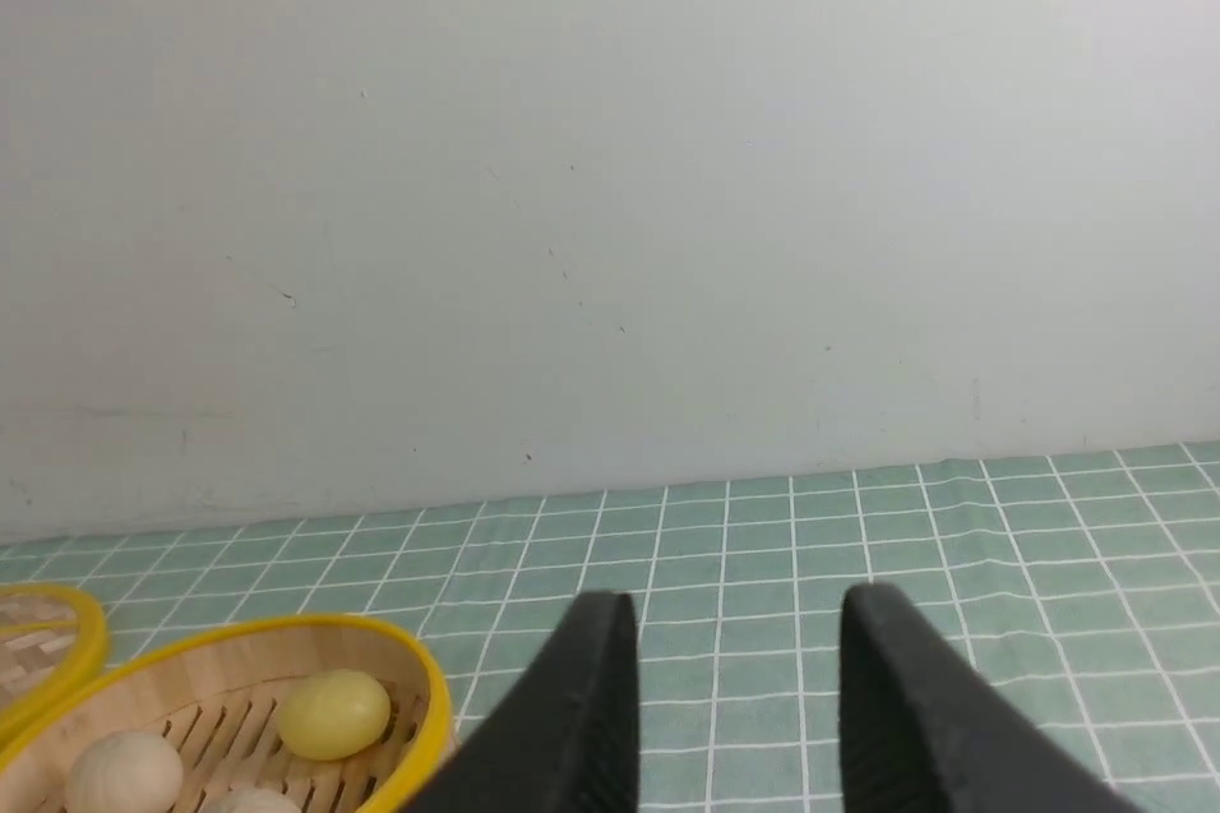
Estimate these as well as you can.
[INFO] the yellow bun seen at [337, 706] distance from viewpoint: 0.57 meters
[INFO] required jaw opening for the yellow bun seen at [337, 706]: 0.06 meters
